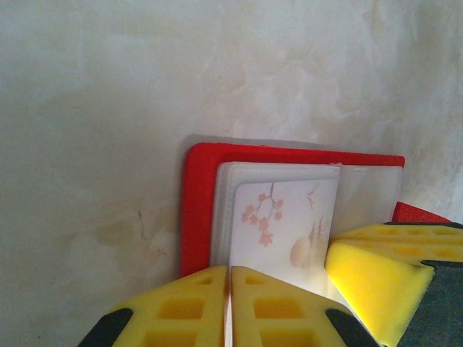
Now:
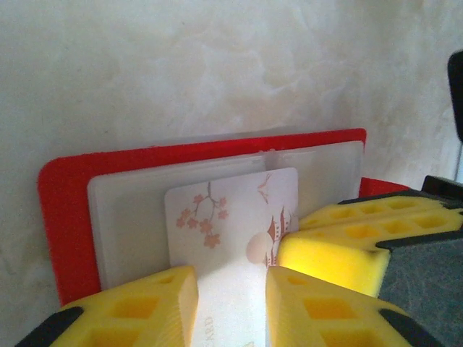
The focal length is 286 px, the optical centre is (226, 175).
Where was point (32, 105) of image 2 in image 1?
[186, 100]
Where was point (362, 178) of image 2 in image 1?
[398, 203]
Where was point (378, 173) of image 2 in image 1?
[406, 203]
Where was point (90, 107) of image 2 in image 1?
[221, 108]
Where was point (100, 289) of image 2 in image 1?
[203, 263]
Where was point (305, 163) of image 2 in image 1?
[360, 182]
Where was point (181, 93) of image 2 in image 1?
[281, 107]
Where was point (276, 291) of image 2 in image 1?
moved
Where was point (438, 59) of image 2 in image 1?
out of view
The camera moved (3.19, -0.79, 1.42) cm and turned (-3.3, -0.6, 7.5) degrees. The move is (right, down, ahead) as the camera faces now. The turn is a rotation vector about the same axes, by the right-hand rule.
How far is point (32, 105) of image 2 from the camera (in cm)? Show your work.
Match in image 1: (186, 100)
Lens distortion: small
Corrected for the turn = (186, 100) rotated by (3.3, 0.6, -7.5) degrees = (178, 88)
Disparity in x = 178 − 32 = 146 px
Pixels from centre = 178 − 226 = -48 px
Depth = (focal length × move right − pixels from centre × move ahead) / disparity = (286 × 3.19 − (-48) × 1.42) / 146 = (912.34 − (-68.16)) / 146 = 980.5 / 146 = 6.7 cm
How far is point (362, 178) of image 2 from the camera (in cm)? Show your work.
Match in image 1: (398, 203)
Lens distortion: small
Corrected for the turn = (398, 203) rotated by (3.3, 0.6, -7.5) degrees = (403, 164)
Disparity in x = 403 − 362 = 41 px
Pixels from centre = 403 − 226 = 177 px
Depth = (focal length × move right − pixels from centre × move ahead) / disparity = (286 × 3.19 − 177 × 1.42) / 41 = (912.34 − 251.34) / 41 = 661 / 41 = 16.1 cm
